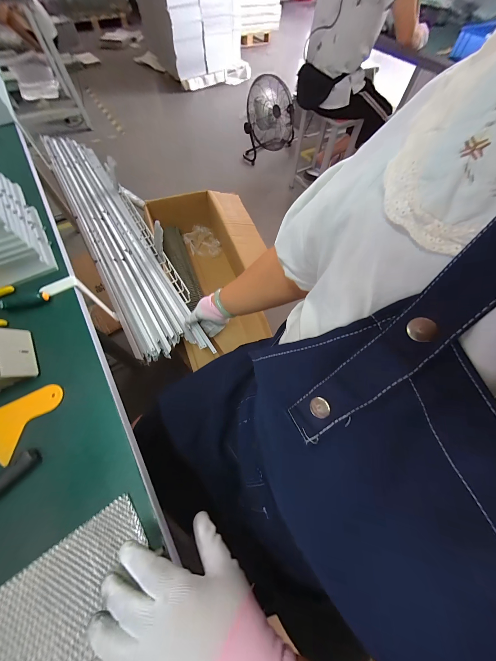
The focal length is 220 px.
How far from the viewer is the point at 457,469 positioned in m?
0.110

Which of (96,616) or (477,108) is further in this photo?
(96,616)

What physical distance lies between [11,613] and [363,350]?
42.5 cm

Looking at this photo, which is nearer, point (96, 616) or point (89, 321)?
point (96, 616)

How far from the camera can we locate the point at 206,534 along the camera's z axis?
23.5 cm

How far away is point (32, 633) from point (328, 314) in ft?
1.388

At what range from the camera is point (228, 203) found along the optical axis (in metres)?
0.854

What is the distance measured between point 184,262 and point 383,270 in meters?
0.860

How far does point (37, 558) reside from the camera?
240 millimetres

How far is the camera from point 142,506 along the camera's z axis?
0.287 m

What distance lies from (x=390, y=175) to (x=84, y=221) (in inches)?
33.07

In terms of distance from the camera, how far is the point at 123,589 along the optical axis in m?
0.202

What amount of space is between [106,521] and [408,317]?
37.1cm

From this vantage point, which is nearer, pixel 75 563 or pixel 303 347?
pixel 303 347

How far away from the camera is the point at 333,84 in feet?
3.662

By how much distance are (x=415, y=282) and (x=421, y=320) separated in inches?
0.98

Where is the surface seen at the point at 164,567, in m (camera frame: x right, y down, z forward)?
(-0.077, 0.218, 0.204)

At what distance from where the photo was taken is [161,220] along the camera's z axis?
90.0cm

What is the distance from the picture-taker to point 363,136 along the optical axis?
1416 mm

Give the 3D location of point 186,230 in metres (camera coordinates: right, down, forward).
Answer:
(-0.270, -0.437, 0.966)

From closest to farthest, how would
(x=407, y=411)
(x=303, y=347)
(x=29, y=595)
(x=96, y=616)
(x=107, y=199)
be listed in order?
1. (x=407, y=411)
2. (x=303, y=347)
3. (x=96, y=616)
4. (x=29, y=595)
5. (x=107, y=199)

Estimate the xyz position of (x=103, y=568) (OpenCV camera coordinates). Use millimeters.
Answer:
(-159, 261, 244)

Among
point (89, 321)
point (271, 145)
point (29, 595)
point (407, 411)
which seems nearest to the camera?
point (407, 411)
